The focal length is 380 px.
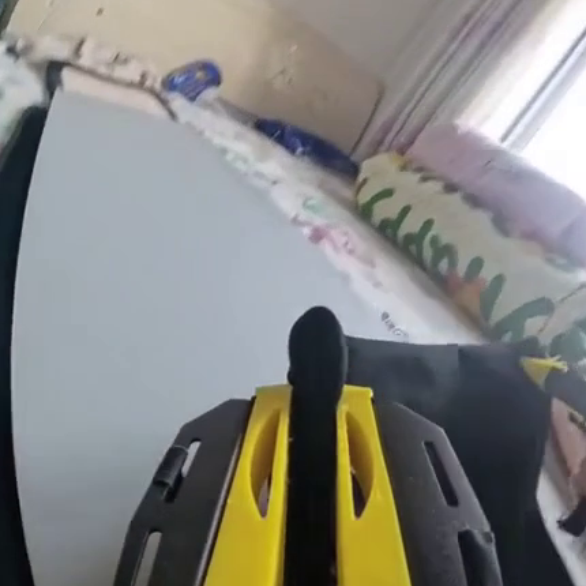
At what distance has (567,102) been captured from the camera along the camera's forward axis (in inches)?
73.98

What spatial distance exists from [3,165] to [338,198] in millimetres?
1304

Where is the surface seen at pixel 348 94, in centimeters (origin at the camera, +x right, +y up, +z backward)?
(36.8, 142.3, -257.9)

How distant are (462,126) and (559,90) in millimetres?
1026

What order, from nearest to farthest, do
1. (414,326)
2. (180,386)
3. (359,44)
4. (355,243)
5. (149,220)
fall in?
(180,386) < (149,220) < (414,326) < (355,243) < (359,44)

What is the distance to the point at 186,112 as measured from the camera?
157.7 cm

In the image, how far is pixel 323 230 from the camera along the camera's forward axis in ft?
3.234

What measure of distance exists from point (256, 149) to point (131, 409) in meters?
1.507

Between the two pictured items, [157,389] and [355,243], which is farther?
[355,243]

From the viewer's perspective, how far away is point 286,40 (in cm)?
218.9

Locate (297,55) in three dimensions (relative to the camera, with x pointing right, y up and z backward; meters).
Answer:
(0.015, 1.545, -2.281)

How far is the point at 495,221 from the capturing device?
123.2 centimetres

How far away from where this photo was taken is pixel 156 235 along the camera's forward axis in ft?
1.664

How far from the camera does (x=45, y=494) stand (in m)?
0.175

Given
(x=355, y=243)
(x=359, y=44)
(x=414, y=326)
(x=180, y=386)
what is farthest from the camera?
(x=359, y=44)

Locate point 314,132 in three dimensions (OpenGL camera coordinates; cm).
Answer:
(13.7, 113.3, -263.0)

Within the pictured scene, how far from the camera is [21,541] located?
0.474 ft

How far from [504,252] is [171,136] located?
1.066m

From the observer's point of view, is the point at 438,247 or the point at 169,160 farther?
the point at 438,247

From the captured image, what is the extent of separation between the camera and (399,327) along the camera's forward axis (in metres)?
0.706

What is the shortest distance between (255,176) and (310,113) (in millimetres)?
1670

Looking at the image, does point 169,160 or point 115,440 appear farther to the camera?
point 169,160

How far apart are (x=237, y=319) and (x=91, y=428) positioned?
0.735ft
